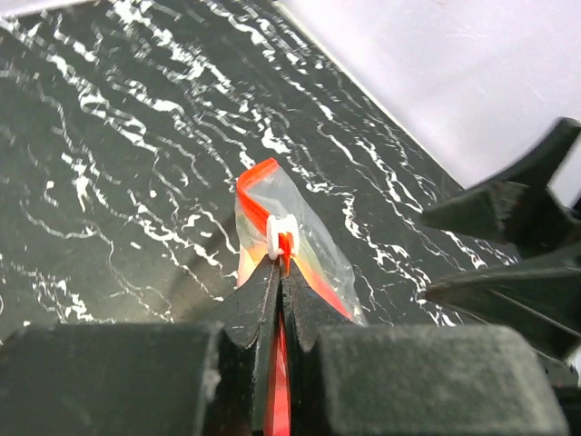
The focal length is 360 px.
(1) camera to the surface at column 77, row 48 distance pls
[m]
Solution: 0.403 metres.
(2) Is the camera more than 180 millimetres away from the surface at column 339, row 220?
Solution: Yep.
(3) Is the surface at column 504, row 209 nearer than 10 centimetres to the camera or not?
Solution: Nope.
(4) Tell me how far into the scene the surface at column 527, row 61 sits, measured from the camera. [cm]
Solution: 49.5 centimetres.
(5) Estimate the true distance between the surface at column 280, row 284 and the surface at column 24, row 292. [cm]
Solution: 26.0 centimetres.
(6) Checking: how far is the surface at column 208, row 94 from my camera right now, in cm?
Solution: 45.4 centimetres.
